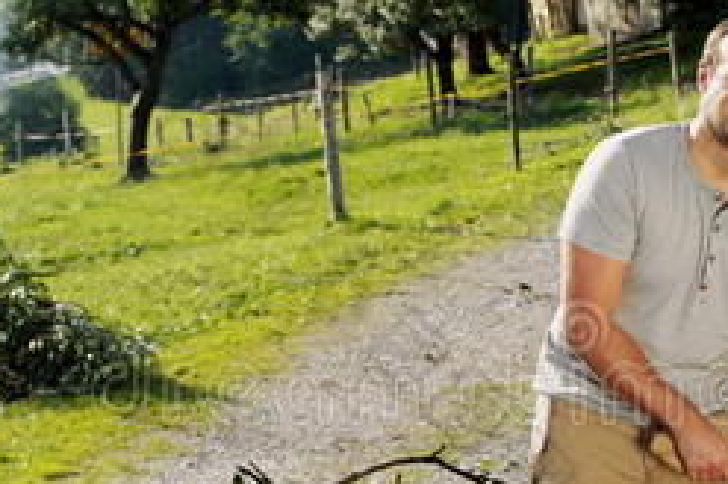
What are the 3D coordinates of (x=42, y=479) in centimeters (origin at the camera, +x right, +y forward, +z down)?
(-200, 1115, 148)

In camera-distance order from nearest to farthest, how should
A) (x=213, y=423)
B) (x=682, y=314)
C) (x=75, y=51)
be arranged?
(x=682, y=314)
(x=213, y=423)
(x=75, y=51)

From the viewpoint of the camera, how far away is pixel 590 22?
181 feet

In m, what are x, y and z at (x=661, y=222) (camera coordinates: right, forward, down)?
(0.73, 4.35, -0.05)

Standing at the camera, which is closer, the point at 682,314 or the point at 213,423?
the point at 682,314

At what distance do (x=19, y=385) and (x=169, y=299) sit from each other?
3.86 metres

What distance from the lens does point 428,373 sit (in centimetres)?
1279

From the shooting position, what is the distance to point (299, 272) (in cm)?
1728

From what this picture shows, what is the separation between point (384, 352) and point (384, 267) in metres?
3.39

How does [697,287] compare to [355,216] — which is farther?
[355,216]

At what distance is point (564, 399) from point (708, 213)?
0.59 m

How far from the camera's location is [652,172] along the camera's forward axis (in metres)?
4.36

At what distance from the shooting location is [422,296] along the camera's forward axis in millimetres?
15518

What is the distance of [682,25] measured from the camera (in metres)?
44.2

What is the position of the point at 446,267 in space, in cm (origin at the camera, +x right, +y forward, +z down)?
(77, 1661, 23)

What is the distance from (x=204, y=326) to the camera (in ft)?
51.1

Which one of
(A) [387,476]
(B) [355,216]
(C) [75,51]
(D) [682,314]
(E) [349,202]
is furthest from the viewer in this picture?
(C) [75,51]

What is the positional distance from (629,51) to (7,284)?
31717 millimetres

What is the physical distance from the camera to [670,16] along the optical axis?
43.2 meters

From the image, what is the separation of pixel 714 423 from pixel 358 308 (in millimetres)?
11044

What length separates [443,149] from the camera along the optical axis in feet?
100.0

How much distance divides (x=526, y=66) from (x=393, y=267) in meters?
31.9
